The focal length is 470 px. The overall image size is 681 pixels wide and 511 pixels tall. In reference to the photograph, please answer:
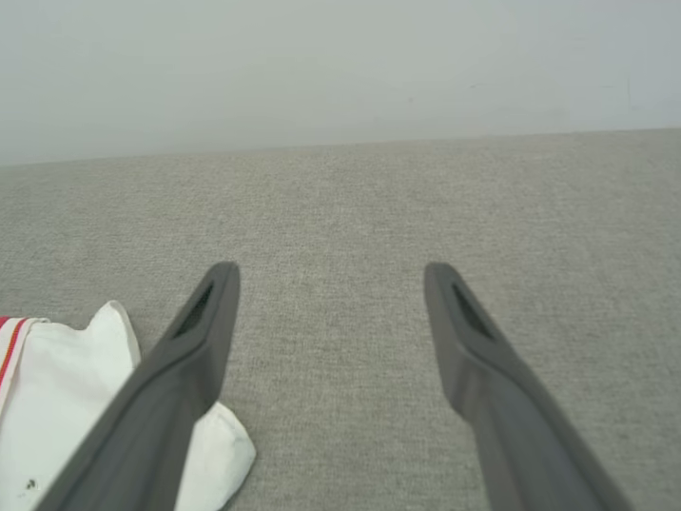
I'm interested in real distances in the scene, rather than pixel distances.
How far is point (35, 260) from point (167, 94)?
31.3 cm

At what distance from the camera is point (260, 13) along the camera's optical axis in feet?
1.559

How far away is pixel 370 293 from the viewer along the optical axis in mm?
243

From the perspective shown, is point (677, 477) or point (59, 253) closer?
point (677, 477)

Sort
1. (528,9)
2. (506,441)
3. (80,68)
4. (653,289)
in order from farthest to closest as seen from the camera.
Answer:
(80,68), (528,9), (653,289), (506,441)

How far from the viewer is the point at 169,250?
28.6 cm

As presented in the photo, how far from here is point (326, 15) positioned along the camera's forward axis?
0.473 m

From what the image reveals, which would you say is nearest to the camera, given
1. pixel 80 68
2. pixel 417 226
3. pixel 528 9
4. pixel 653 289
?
pixel 653 289

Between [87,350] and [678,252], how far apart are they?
309 mm

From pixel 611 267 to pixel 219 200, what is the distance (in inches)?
9.71

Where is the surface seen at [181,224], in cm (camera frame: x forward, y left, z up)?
(30.8, 10.7, 2.1)

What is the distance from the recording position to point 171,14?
48.0cm

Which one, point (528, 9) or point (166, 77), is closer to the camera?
point (528, 9)

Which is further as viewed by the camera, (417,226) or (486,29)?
(486,29)

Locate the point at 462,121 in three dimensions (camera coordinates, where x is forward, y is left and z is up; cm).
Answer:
(53.8, -14.0, 15.5)

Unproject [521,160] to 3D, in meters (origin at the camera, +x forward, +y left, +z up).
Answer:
(0.348, -0.134, 0.071)

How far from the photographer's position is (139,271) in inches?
10.74

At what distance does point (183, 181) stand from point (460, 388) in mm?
324

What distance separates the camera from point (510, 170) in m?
0.332

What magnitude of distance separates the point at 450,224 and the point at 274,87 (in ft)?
1.076

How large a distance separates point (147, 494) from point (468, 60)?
520 mm

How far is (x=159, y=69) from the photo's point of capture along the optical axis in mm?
519

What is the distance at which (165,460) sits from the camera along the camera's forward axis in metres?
0.067
